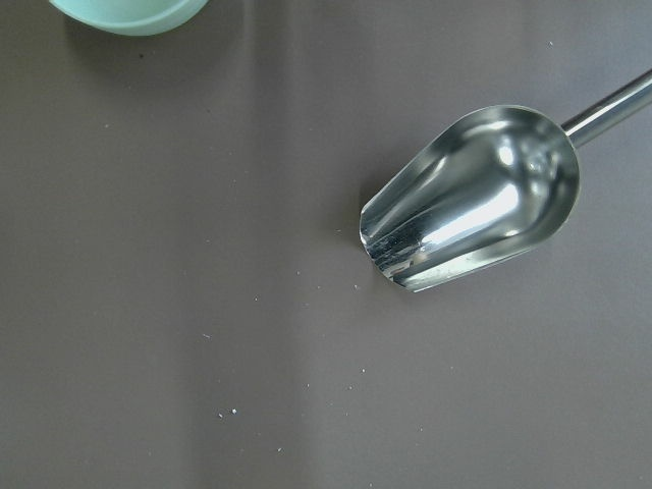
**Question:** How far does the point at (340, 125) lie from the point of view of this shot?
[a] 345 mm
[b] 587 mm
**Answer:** a

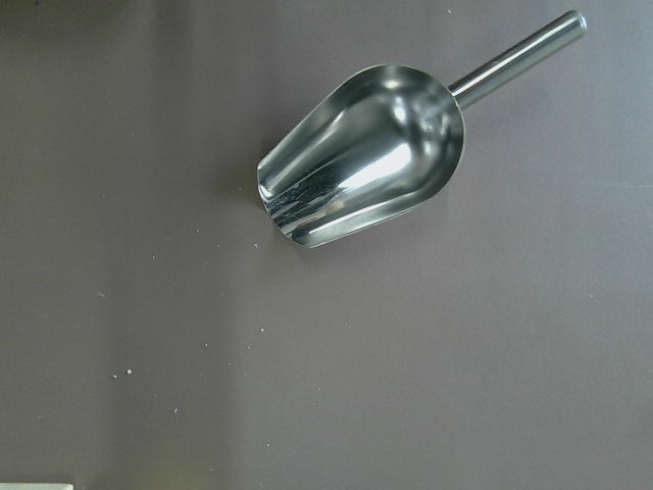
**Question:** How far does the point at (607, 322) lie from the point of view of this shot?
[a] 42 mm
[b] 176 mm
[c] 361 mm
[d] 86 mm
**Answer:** c

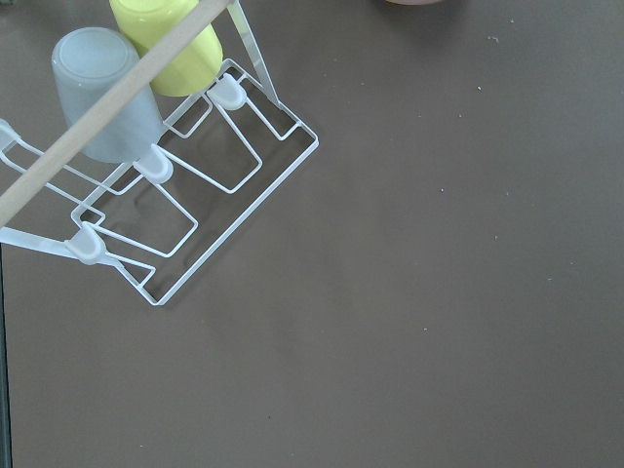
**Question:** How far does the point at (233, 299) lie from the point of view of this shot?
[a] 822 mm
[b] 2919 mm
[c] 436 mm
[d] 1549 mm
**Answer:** c

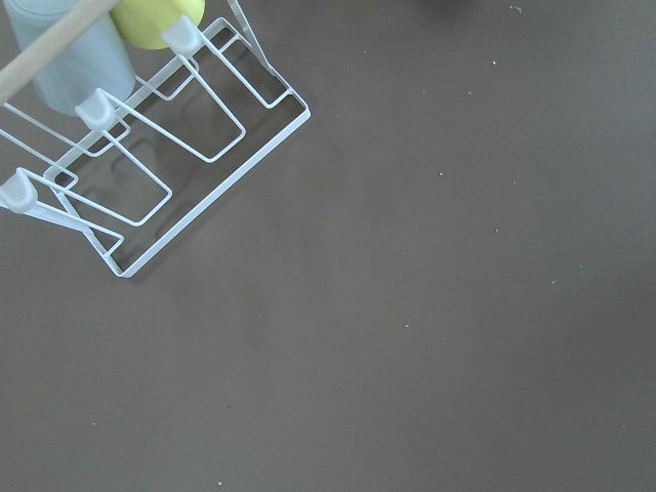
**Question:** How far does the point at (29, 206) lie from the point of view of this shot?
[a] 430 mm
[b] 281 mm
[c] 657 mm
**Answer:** b

